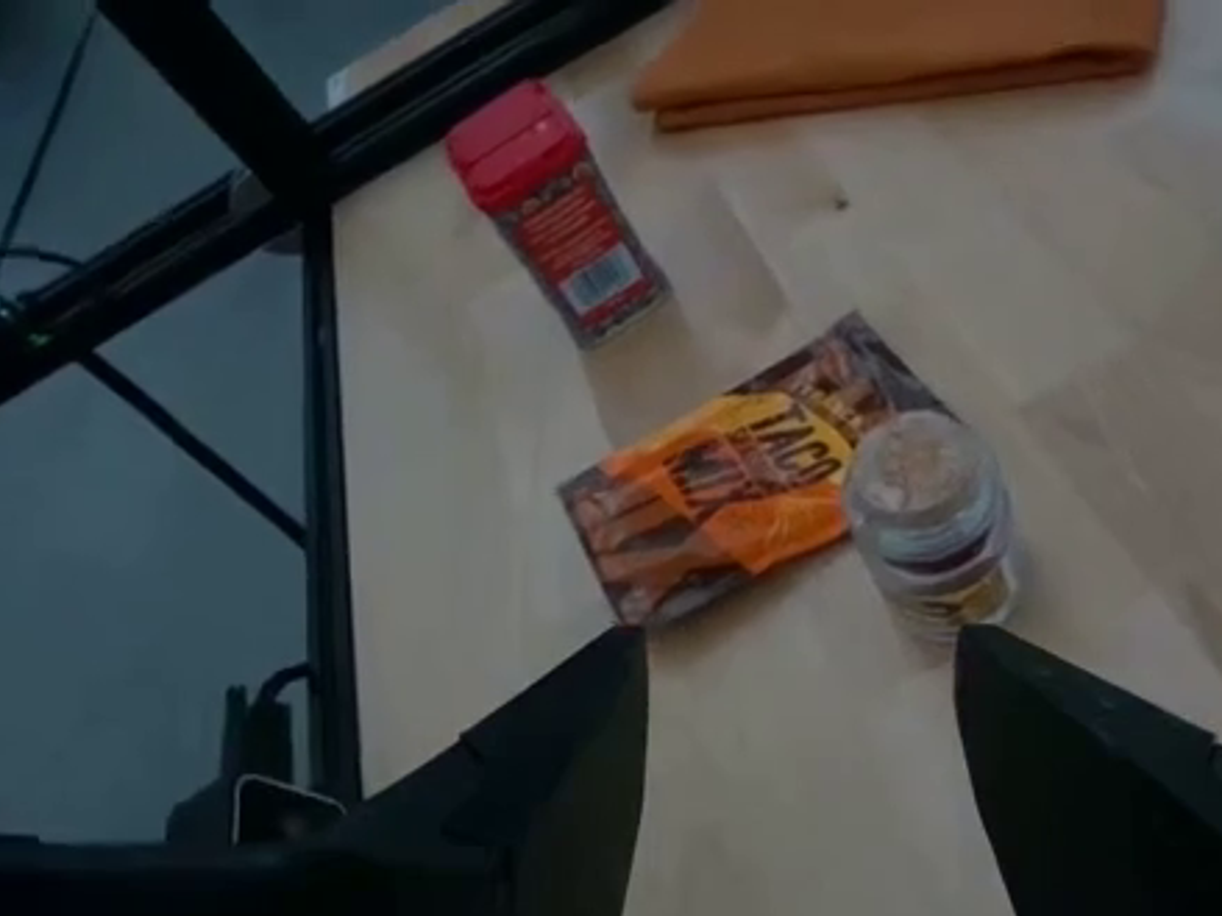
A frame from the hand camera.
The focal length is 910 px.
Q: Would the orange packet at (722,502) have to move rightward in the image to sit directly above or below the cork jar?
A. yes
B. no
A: A.
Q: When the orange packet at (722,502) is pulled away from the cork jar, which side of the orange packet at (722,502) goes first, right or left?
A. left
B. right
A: A.
